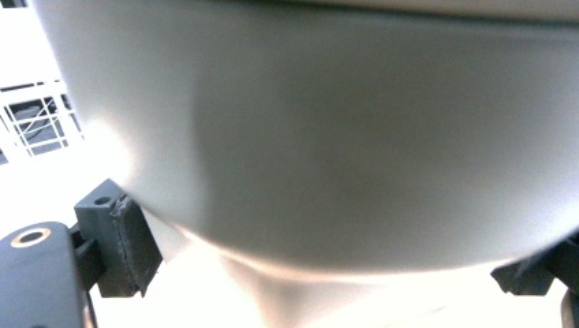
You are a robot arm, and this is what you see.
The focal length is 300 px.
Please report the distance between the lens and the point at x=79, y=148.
About 42.3cm.
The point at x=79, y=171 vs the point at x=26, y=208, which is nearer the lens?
The point at x=26, y=208.
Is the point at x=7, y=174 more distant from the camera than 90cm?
No.
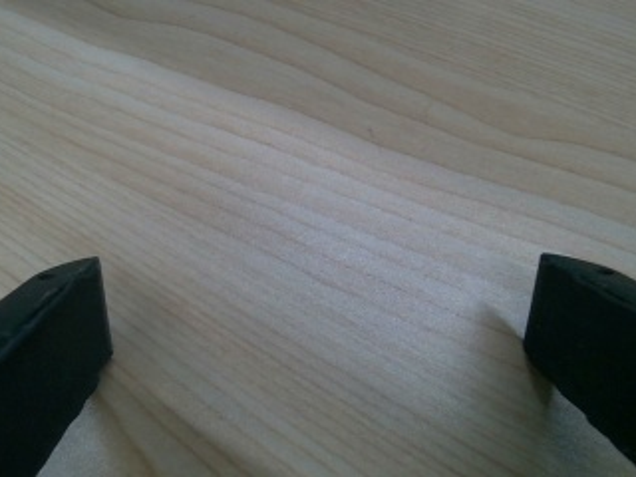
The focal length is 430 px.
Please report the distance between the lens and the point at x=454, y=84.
About 13.9cm.
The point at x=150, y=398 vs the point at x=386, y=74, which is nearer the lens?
The point at x=150, y=398.
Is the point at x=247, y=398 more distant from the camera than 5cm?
Yes.
